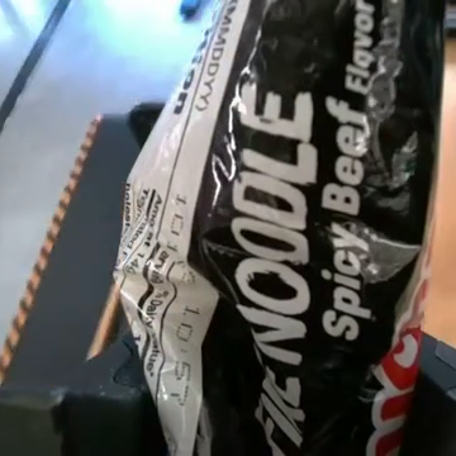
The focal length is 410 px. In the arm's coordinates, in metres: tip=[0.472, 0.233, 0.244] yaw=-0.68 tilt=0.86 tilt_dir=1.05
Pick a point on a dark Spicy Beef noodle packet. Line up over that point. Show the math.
Dark Spicy Beef noodle packet: pixel (324, 228)
Spot straight below the gripper: (263, 303)
Error right in the image ≈ 0.015 m
Error up in the image ≈ -0.009 m (measured parallel to the ground, though from here the point appears above the landing spot)
Image right, in the arm's axes = (cos(yaw), sin(yaw)) = (cos(-0.68), sin(-0.68)) = (0.778, -0.629)
Image up, in the arm's axes = (-sin(yaw), cos(yaw)) = (0.629, 0.778)
Move = error right × image right + error up × image up = 0.015 × (0.778, -0.629) + (-0.009) × (0.629, 0.778) = (0.006, -0.016) m
Target = tip + move = (0.472, 0.233) + (0.006, -0.016) = (0.478, 0.217) m
Length of the move = √(0.006² + (-0.016)²) = 0.017 m
Already lined up (within 0.02 m)? 0.017 < 0.02, so yes
